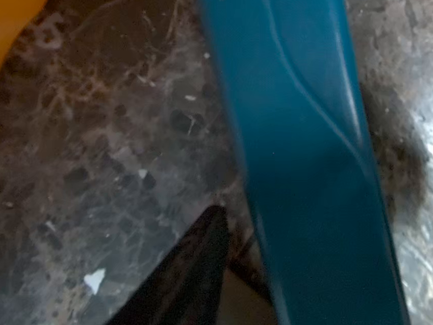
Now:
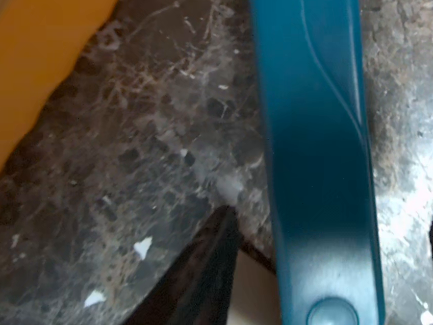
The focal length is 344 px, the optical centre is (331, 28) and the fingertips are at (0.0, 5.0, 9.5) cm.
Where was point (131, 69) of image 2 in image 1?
[77, 72]
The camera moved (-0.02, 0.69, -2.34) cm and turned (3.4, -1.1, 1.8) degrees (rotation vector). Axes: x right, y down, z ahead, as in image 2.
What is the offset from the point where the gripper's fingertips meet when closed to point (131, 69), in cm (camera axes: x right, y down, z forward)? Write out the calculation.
Match in image 1: (77, 72)
Lens distortion: small
Corrected for the turn = (77, 72) rotated by (-3.4, 1.1, -1.8) degrees = (86, 100)
Disparity in x = 86 − 131 = -45 px
Pixels from centre = 86 − 331 = -245 px
Depth = (focal length × move right − pixels from centre × move ahead) / disparity = (344 × (-0.02) − (-245) × (-2.34)) / (-45) = (-6.88 − 573.3) / (-45) = -580.18 / (-45) = 12.9 cm
Right of the camera = (x − centre x) × depth / focal length = (131 − 331) × 12.9 / 344 = -7.5 cm
Down from the camera = (y − centre y) × depth / focal length = (69 − 28) × 12.9 / 344 = 1.5 cm
From the fingertips = (right, down, depth) − fingertips = (-7.5, 1.5, 12.9) − (0.0, 5.0, 9.5) = (-7.5, -3.5, 3.4) cm
Would closing now pinch that exact spot? no
